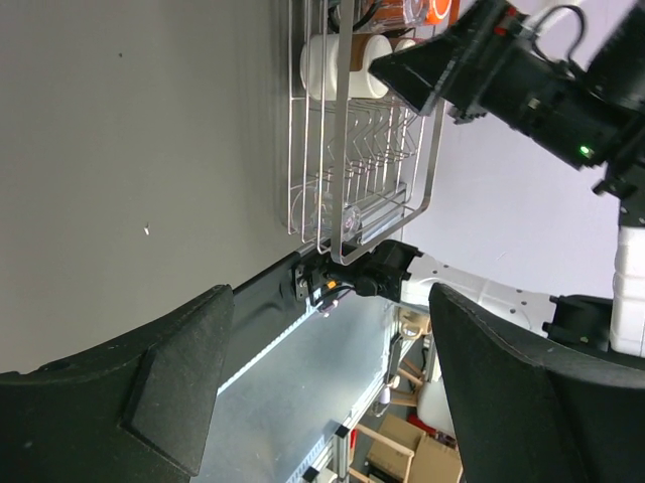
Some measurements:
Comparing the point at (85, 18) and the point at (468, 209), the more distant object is the point at (468, 209).
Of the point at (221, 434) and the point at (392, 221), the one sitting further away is the point at (392, 221).
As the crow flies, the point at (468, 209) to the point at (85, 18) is 73 centimetres.
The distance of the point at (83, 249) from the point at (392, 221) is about 63 centimetres.
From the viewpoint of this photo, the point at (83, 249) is 32 centimetres away.
